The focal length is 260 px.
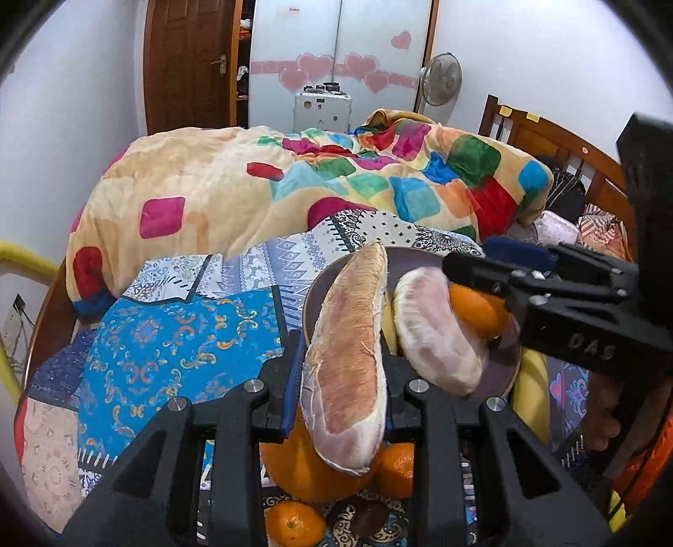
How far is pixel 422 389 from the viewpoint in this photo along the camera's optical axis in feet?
0.246

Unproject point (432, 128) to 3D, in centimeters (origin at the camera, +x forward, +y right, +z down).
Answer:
(69.7, 30.3, -45.8)

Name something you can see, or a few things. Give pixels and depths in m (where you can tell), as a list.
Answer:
- thin pomelo wedge (353,320): 0.098 m
- wooden headboard (559,143)
- dark plate (412,257): 0.273 m
- bunched colourful blanket (295,185): 0.410 m
- patterned quilt (168,345): 0.177 m

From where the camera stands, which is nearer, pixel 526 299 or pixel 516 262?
pixel 526 299

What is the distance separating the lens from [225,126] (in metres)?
1.953

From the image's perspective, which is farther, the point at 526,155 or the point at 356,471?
the point at 526,155

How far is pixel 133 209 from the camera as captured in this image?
1.208 feet

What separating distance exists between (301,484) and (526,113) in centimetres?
169.3

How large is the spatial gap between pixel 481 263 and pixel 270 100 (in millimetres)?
1948

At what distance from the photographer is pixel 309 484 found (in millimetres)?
92

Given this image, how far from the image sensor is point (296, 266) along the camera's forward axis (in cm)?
35.5

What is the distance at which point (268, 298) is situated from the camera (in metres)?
0.232

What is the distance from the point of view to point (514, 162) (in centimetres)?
50.2

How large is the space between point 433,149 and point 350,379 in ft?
2.571

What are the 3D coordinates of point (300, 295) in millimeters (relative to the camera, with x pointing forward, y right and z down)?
(239, -34, 22)

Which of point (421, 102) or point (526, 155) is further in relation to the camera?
point (421, 102)

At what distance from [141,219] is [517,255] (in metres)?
0.529

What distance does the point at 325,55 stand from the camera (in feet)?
4.563
